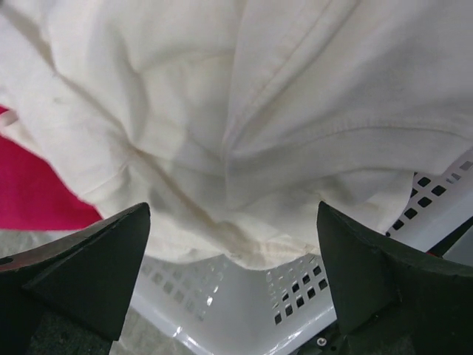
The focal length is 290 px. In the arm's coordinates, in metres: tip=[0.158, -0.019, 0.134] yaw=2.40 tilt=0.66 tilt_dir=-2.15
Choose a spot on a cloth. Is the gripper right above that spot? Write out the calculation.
Cloth: at (235, 114)
Spot straight below the gripper: (235, 205)
Error right in the picture ≈ 0.003 m
Error up in the picture ≈ 0.049 m
Picture right, in the arm's axes = (cos(yaw), sin(yaw)) = (cos(2.40), sin(2.40)) = (-0.737, 0.675)
Picture up, in the arm's axes = (-sin(yaw), cos(yaw)) = (-0.675, -0.737)
Move = error right * picture right + error up * picture up = 0.003 * (-0.737, 0.675) + 0.049 * (-0.675, -0.737) = (-0.035, -0.034) m
Goal = tip + move = (0.158, -0.019) + (-0.035, -0.034) = (0.123, -0.053) m
Distance to move = sqrt((-0.035)^2 + (-0.034)^2) = 0.049 m
Lined up (within 0.02 m)? 0.049 >= 0.02, so no
